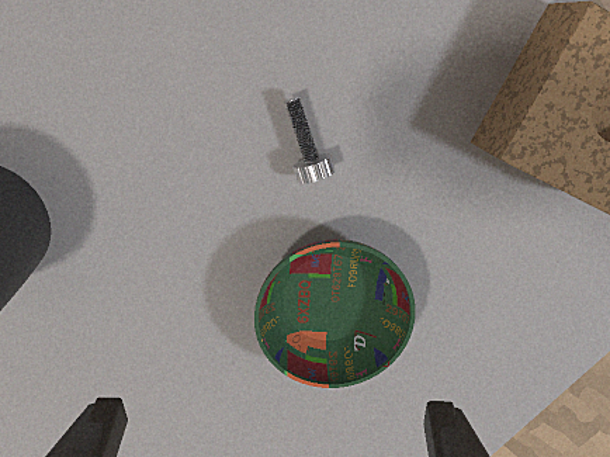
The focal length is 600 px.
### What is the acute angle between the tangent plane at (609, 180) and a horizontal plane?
Roughly 0 deg.

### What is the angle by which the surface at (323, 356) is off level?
Roughly 50 deg.

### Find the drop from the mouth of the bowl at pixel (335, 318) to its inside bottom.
Roughly 1 inch.

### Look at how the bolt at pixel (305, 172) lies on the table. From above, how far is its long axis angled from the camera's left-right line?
Roughly 72 deg.

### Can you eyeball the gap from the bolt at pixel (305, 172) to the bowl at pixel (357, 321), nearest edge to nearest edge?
Roughly 1 inch.

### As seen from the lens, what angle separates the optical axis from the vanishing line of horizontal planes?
Roughly 71 deg.

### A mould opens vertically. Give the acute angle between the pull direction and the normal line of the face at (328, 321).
Roughly 0 deg.

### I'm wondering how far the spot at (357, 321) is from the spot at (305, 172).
Roughly 4 inches.

